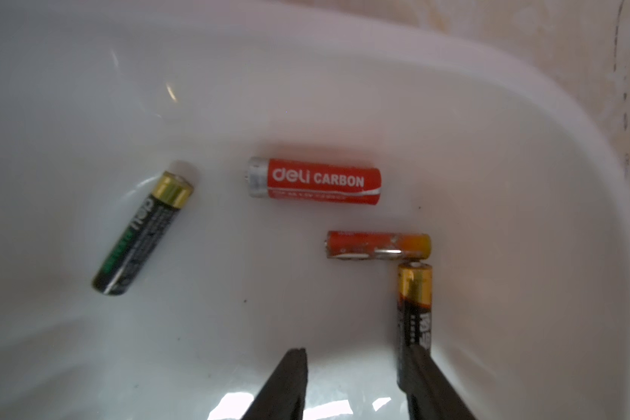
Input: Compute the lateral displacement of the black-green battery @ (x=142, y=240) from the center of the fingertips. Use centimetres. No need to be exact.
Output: left: 7 cm
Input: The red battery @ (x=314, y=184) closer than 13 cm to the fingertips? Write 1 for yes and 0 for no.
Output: 1
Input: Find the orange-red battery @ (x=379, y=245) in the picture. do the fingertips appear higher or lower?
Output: lower
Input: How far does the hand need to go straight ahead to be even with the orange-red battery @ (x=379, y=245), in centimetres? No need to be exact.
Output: 3 cm
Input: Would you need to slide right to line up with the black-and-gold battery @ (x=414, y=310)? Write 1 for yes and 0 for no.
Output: 1
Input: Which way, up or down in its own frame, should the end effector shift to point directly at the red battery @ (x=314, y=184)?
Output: up
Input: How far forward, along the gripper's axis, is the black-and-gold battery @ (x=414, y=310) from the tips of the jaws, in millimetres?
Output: 15 mm
